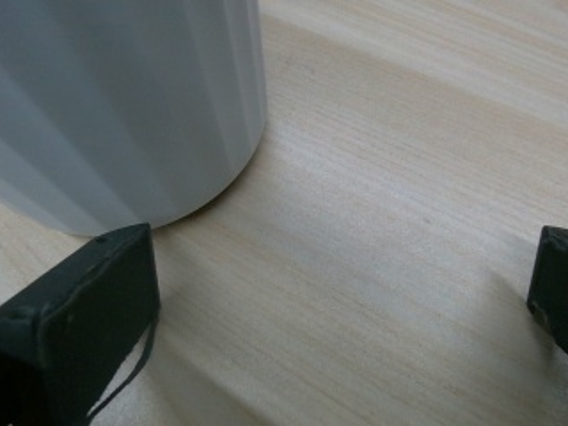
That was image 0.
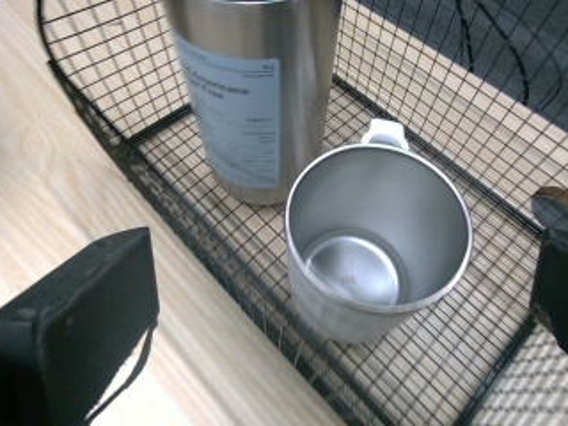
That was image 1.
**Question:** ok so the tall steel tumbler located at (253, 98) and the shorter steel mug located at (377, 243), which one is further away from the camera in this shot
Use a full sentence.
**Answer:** Of the two, the tall steel tumbler located at (253, 98) and the shorter steel mug located at (377, 243), the farther is the shorter steel mug.

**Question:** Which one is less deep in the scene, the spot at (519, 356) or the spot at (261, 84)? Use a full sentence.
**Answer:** In the comparison between the spot at (519, 356) and the spot at (261, 84), the closer to the camera is the spot at (261, 84).

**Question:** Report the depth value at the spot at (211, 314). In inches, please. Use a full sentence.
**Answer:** The range from the camera to the spot at (211, 314) is 10.5 inches.

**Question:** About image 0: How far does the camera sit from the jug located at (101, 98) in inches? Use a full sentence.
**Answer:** Seen from the camera, the jug located at (101, 98) lies at a depth of 2.5 inches.

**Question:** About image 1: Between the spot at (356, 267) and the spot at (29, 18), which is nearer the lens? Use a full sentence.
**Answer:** Comparing the spot at (29, 18) and the spot at (356, 267), the smaller distance from the camera belongs to the spot at (356, 267).

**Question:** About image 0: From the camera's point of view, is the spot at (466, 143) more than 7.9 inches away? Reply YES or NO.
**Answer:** NO.

